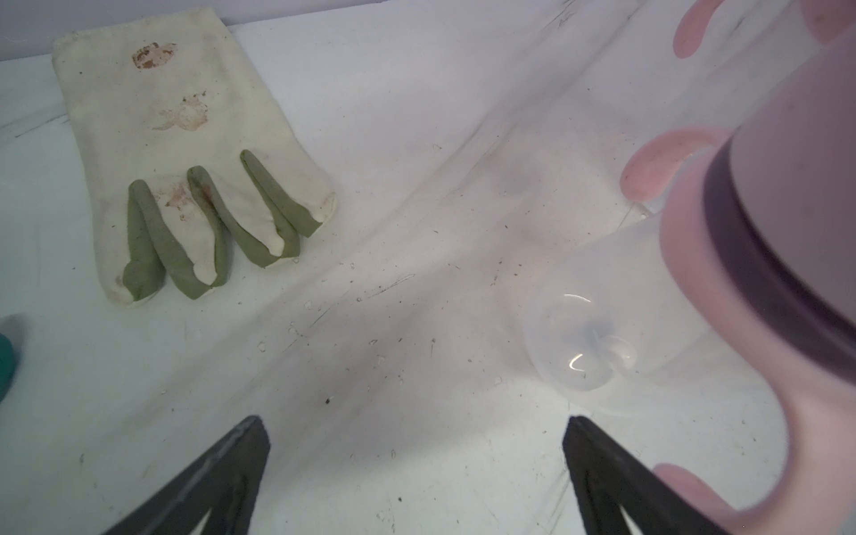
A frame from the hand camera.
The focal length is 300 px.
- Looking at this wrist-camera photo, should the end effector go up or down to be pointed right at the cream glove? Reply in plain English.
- Going by the hand-eye camera, the hand must shift toward the cream glove up.
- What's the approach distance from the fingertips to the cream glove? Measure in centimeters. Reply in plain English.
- The axial distance from the jaws to the cream glove is 17 cm.
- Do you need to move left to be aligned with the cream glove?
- Yes
